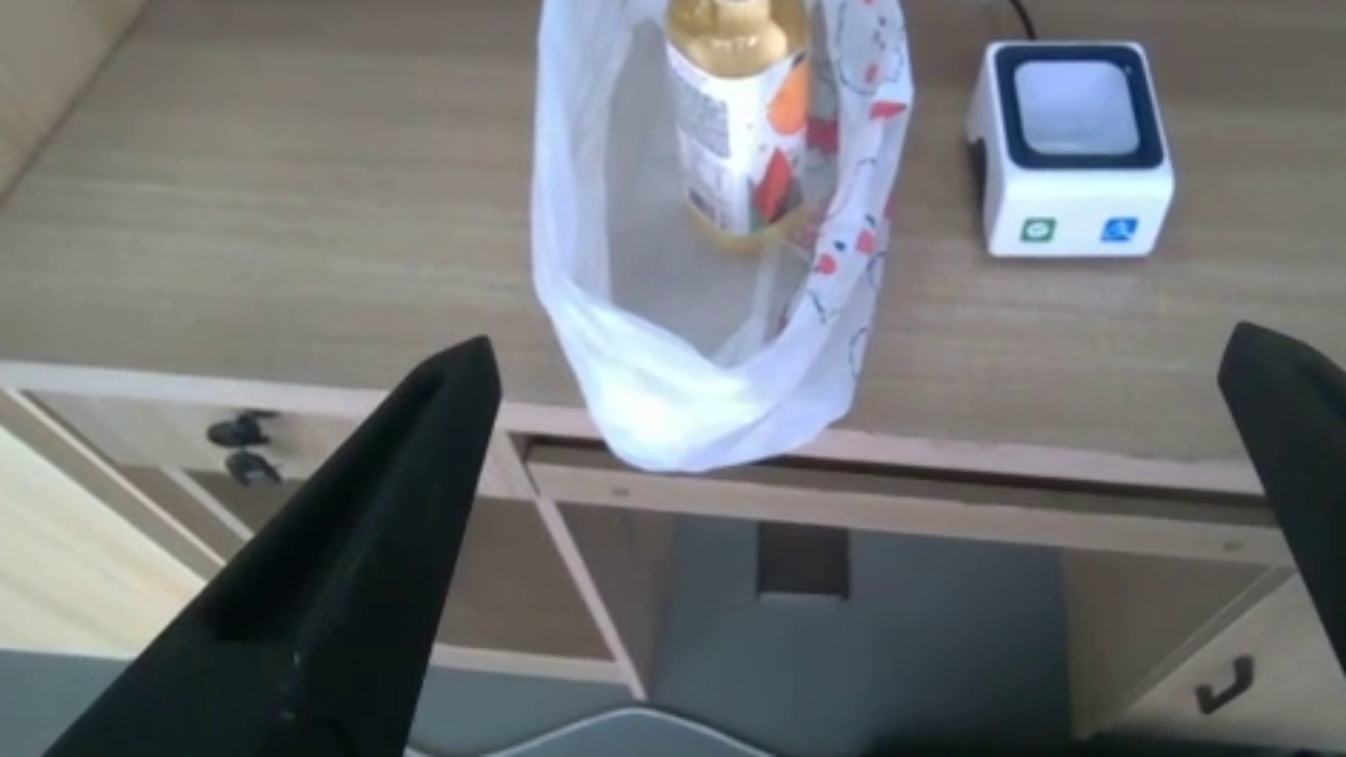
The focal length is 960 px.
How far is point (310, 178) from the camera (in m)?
0.567
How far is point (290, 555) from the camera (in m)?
0.090
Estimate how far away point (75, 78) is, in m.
0.606
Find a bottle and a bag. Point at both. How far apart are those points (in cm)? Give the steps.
Bottle: pixel (741, 72), depth ~ 43.3 cm
Bag: pixel (727, 395), depth ~ 40.8 cm
Gap in the image plane ~ 14.7 cm
Depth gap = 43.3 - 40.8 = 2.5 cm
Total distance = sqrt(gap in the image plane**2 + depth gap**2) = sqrt(14.7**2 + 2.5**2) = 14.9 cm
